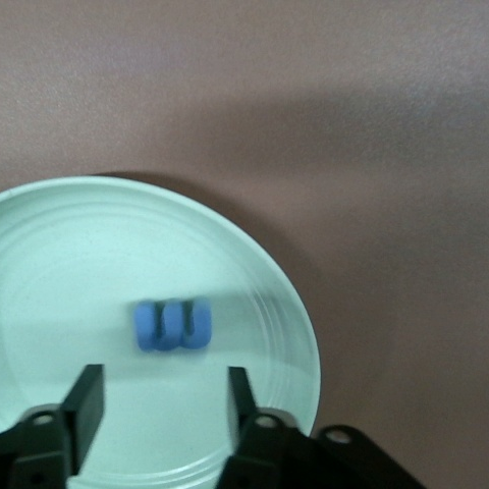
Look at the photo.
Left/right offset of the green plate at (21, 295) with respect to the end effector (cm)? Something like 7.5 cm left.
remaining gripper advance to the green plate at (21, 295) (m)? 0.038 m more.
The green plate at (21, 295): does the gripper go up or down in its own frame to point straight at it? It's up.
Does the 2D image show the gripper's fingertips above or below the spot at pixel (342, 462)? The gripper's fingertips appear above the spot at pixel (342, 462) in the 2D image.
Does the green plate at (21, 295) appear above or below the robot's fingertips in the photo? The green plate at (21, 295) appears above the robot's fingertips in the photo.
